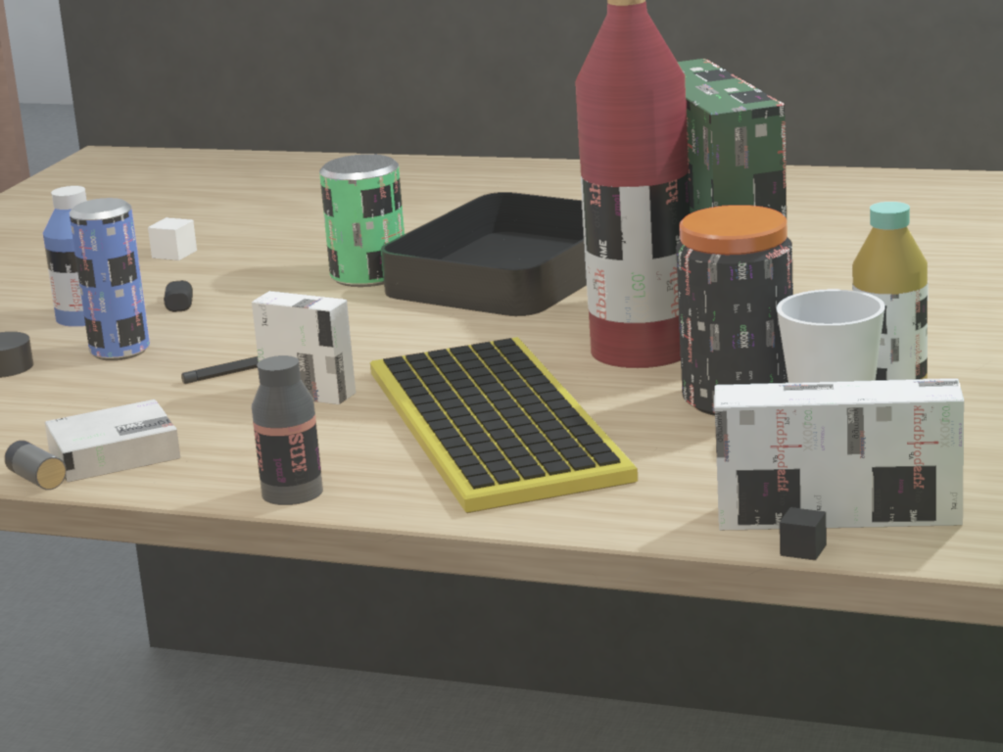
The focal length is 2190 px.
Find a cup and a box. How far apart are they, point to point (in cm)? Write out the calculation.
Cup: pixel (831, 336), depth ≈ 159.4 cm
Box: pixel (309, 341), depth ≈ 175.7 cm
Offset in the image plane ≈ 39.5 cm
Depth offset = 175.7 - 159.4 = 16.3 cm
Straight-line distance = sqrt(offset in the image plane^2 + depth offset^2) = sqrt(39.5^2 + 16.3^2) = 42.7 cm
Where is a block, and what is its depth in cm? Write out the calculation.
Pixel: (802, 534)
Opposite edges: (799, 558), (805, 509)
Size in the image = sqrt((805 - 799)^2 + (558 - 509)^2) = 49 px
Actual size ≈ 3.3 cm
Distance = focal length * actual size / size in the image = 2190 * 3.3 / 49 = 147.5 cm
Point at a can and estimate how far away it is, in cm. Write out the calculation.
Pixel: (360, 215)
Opposite edges: (357, 154), (369, 286)
Size in the image = sqrt((369 - 357)^2 + (286 - 154)^2) = 133 px
Actual size ≈ 12.4 cm
Distance = focal length * actual size / size in the image = 2190 * 12.4 / 133 = 204.2 cm
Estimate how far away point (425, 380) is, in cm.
175.8
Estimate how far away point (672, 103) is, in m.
1.730
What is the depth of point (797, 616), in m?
2.519
